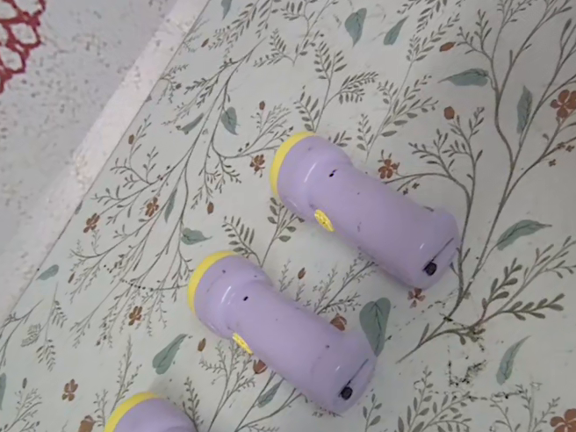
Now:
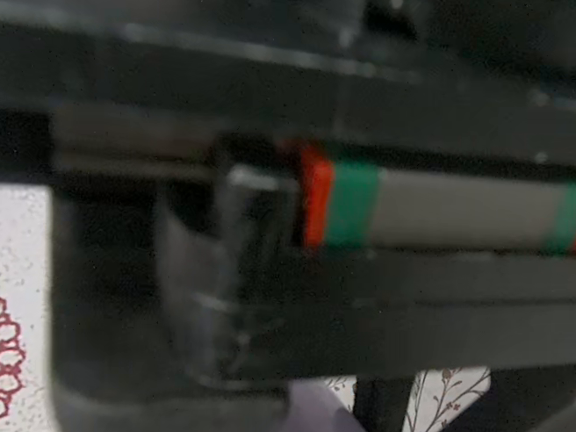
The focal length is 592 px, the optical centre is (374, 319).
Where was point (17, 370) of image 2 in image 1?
[35, 22]
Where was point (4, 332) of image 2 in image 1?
out of view
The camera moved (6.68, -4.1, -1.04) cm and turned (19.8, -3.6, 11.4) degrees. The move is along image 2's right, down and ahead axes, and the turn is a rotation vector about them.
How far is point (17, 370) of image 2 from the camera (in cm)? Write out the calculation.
In image 1: (35, 22)
Lens distortion: small, but non-square pixels can throw off triangulation
Estimated depth: about 55.0 cm
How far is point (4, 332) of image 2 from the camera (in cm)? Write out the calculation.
In image 1: out of view, so can't triangulate
Estimated depth: about 54.2 cm
